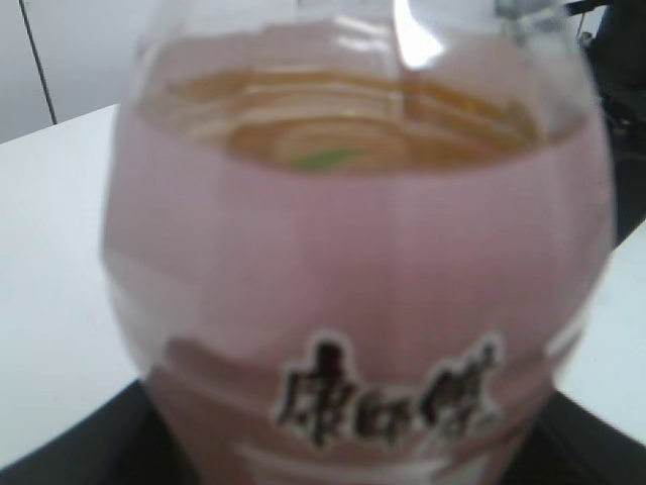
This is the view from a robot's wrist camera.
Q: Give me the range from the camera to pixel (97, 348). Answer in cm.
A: 25.4
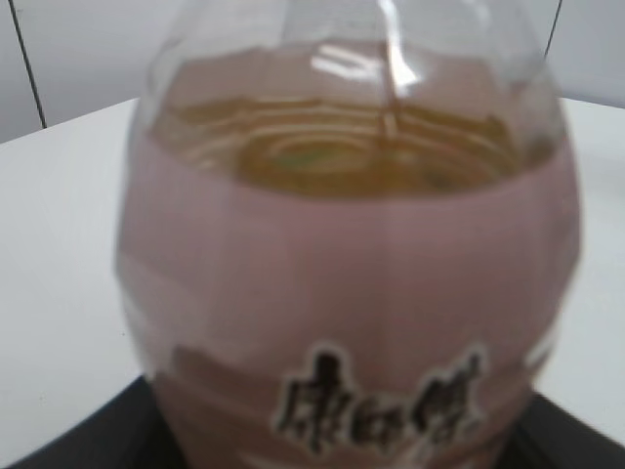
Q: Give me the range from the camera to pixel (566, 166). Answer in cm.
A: 44.3
